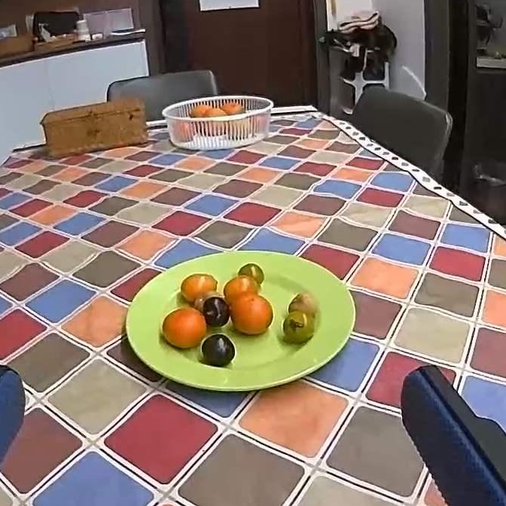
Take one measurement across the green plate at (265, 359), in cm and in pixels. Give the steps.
Physical size ≈ 21.6 cm
Opposite edges: (126, 321), (353, 321)
Size in pixels = 353 - 126 = 227 px
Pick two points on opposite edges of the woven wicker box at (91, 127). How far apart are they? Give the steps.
Physical size ≈ 24.8 cm
Opposite edges: (45, 136), (145, 118)
Size in pixels = √((145 - 45)² + (136 - 118)²) = 102 px
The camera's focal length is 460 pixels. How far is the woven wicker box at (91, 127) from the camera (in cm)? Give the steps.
Depth = focal length · physical size / size in pixels = 460 · 24.8 / 102 = 111.8 cm
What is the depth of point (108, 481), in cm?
29.7
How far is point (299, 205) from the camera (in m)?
0.699
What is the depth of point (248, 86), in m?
2.571
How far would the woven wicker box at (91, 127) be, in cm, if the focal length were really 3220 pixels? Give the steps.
Depth = focal length · physical size / size in pixels = 3220 · 24.8 / 102 = 782.9 cm
